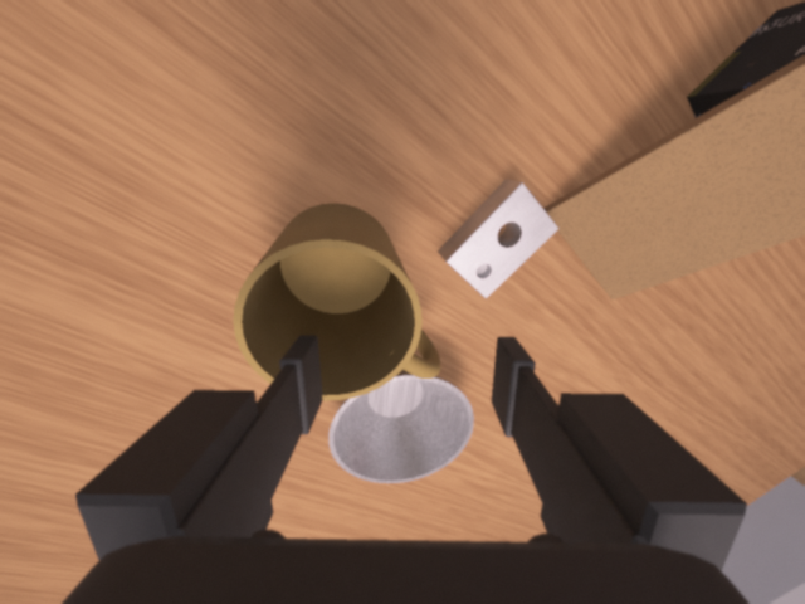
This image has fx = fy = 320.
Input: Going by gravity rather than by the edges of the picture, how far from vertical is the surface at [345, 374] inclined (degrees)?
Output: Roughly 0°
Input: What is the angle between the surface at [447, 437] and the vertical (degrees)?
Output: Roughly 31°
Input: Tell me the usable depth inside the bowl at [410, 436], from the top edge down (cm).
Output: Roughly 3.8 cm
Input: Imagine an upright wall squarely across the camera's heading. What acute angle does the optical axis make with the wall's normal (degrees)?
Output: Roughly 63°
